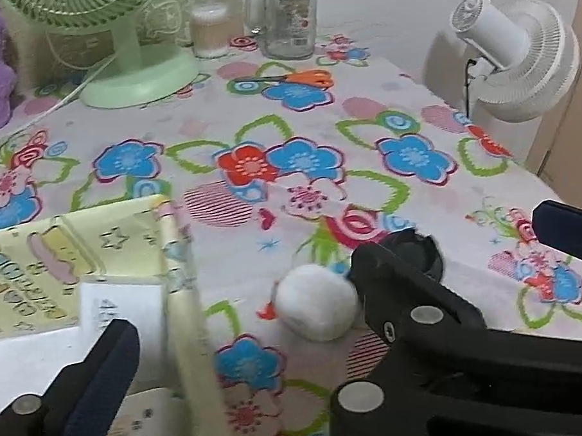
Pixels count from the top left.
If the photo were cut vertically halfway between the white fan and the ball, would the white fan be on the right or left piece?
right

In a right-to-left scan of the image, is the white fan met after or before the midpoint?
before

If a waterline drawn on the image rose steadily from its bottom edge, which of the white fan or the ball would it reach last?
the white fan

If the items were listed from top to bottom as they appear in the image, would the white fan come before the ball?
yes

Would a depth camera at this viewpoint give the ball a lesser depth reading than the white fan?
yes

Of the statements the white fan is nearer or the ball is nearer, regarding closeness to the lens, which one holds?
the ball is nearer

